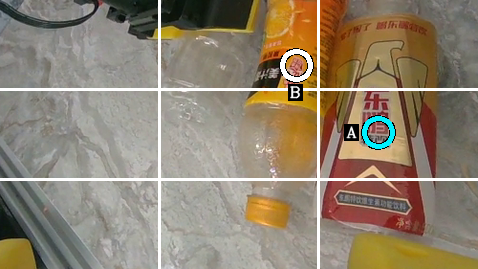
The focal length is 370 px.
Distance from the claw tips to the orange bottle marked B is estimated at 20.0 cm.
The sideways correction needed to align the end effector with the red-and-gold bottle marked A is 11.0 cm to the right.
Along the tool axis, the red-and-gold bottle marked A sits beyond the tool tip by 12.1 cm.
